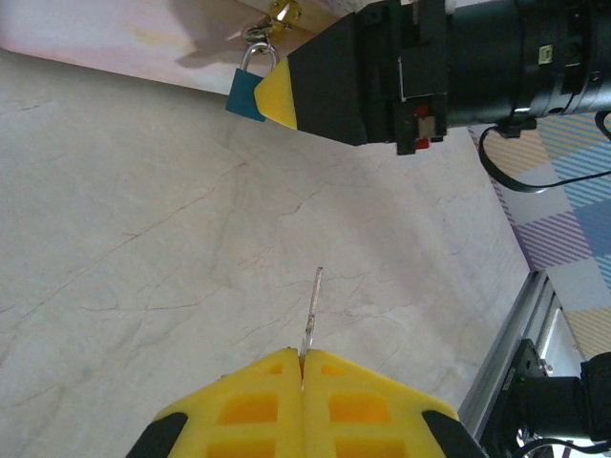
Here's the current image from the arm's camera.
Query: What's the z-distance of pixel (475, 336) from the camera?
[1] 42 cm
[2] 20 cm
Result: [1] 42 cm
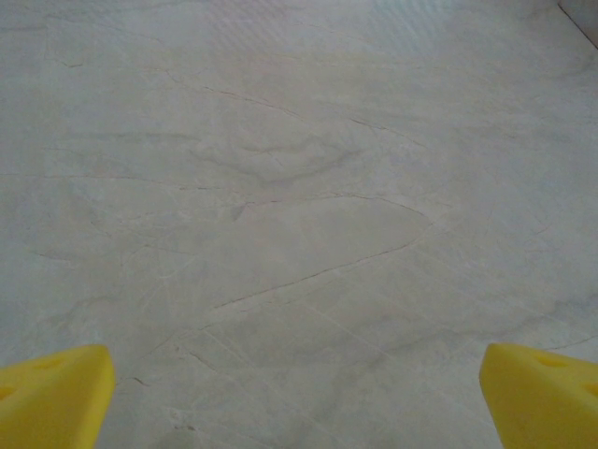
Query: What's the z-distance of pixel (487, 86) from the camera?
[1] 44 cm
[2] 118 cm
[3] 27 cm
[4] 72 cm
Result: [3] 27 cm
